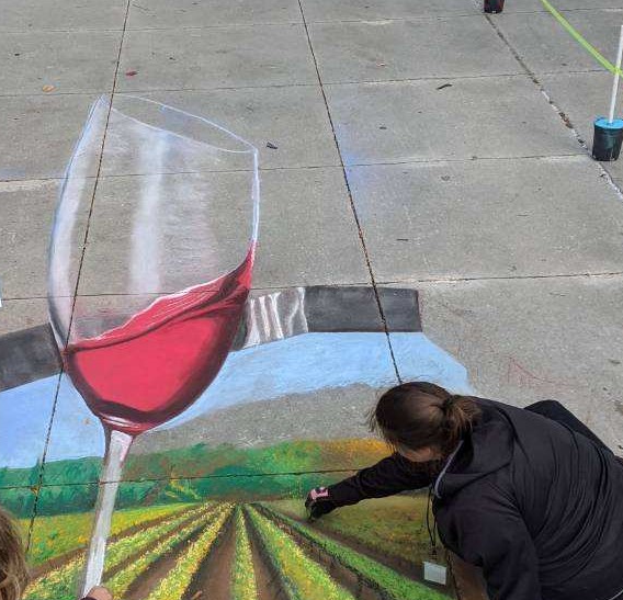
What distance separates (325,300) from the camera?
15.9ft

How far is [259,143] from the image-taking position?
6.36 metres

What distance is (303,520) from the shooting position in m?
3.57

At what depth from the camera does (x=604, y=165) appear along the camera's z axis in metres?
6.14

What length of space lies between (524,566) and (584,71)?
17.7ft

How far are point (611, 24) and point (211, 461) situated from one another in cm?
601

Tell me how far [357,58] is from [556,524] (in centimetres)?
534

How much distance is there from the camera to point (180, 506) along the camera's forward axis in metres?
3.62

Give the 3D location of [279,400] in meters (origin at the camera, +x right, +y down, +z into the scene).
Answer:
(-0.14, 0.43, 4.18)

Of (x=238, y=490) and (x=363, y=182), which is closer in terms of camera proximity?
(x=238, y=490)

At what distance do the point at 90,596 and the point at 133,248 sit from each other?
248cm

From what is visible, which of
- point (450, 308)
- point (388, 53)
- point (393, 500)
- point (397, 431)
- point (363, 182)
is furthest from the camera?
point (388, 53)

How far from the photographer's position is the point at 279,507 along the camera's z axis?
3.63 m

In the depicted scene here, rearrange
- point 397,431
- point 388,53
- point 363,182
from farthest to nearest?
point 388,53 → point 363,182 → point 397,431

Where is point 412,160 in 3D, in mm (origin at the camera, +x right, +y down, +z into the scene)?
(618, -852, 6178)

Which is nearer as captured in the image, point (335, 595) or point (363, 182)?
point (335, 595)

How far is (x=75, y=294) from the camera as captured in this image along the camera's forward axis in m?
4.82

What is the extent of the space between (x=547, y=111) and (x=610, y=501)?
13.9 feet

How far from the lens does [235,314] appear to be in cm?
472

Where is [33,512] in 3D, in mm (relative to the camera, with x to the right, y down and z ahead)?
(-1026, 786, 3578)

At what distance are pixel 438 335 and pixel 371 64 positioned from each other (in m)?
3.56

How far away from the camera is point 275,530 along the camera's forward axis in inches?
139

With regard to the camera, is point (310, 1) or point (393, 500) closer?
point (393, 500)
